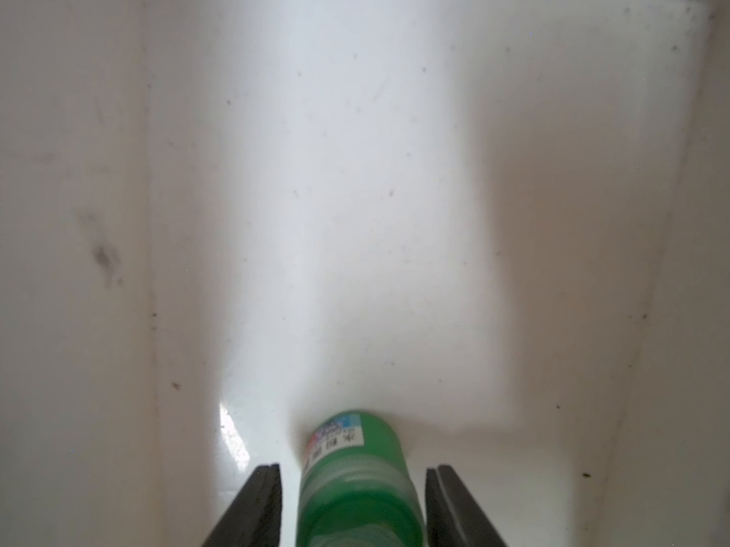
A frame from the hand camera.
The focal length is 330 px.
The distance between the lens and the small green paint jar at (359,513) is 82 mm.
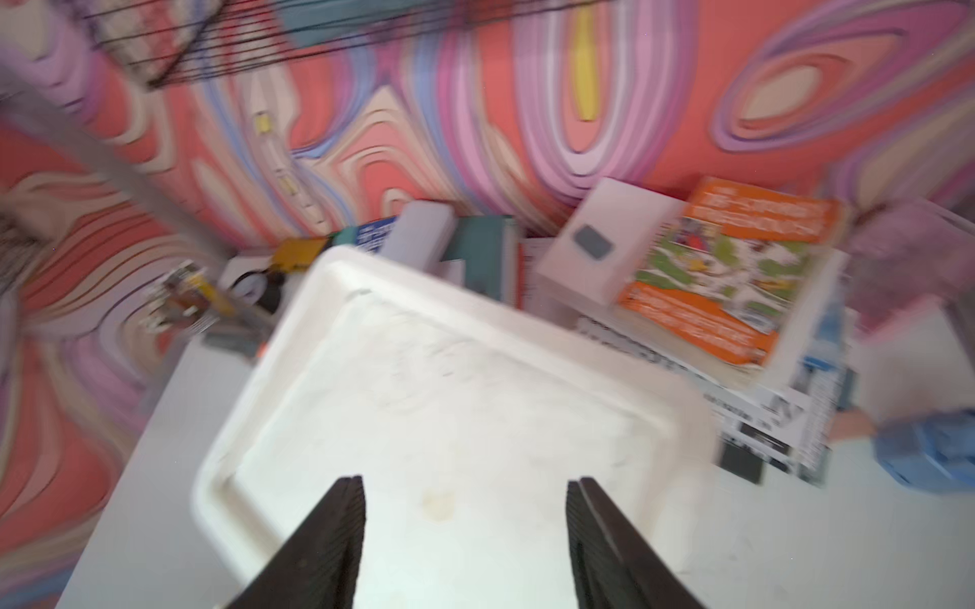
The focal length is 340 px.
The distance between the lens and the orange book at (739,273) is 335 mm.
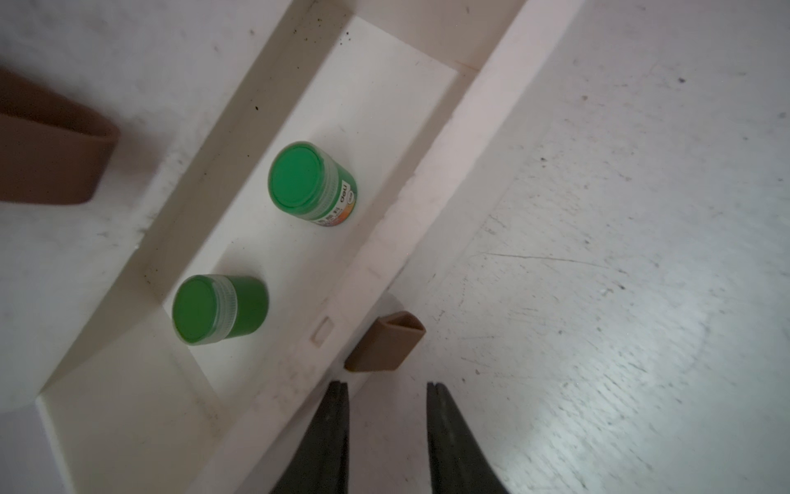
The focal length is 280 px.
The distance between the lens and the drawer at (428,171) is 75 mm.
